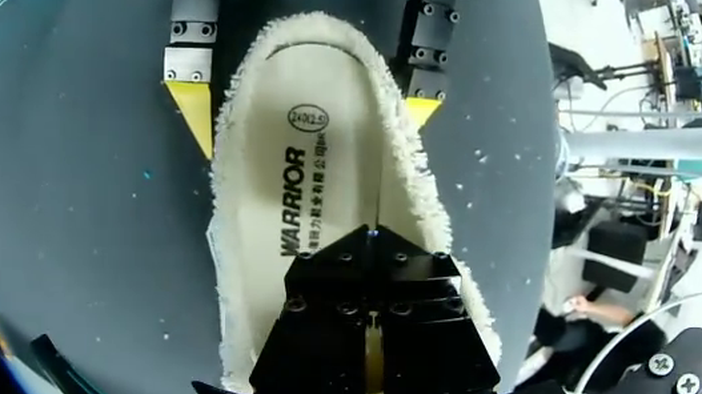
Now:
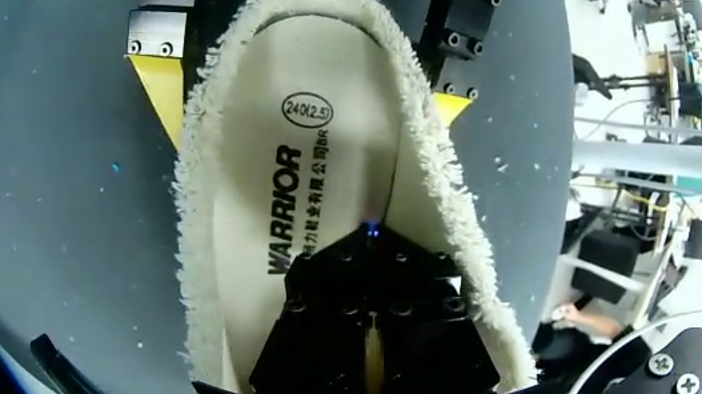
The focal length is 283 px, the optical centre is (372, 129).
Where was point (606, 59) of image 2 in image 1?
[599, 50]
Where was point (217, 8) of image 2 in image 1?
[230, 38]
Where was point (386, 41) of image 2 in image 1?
[365, 60]
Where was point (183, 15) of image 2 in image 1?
[209, 50]
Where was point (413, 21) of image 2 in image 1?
[391, 36]
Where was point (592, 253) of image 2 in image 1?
[600, 244]
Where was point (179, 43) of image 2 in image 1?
[207, 71]
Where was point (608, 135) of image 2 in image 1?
[608, 125]
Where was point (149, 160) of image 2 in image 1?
[178, 166]
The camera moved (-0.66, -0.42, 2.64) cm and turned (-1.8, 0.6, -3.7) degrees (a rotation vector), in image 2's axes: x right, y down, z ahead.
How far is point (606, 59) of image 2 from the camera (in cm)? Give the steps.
Match in image 1: (599, 50)
Lens distortion: too large to triangulate
Depth by eye ≈ 177.7 cm
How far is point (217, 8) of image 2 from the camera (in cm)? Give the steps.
Match in image 1: (230, 38)
Lens distortion: too large to triangulate
Depth by eye ≈ 10.2 cm
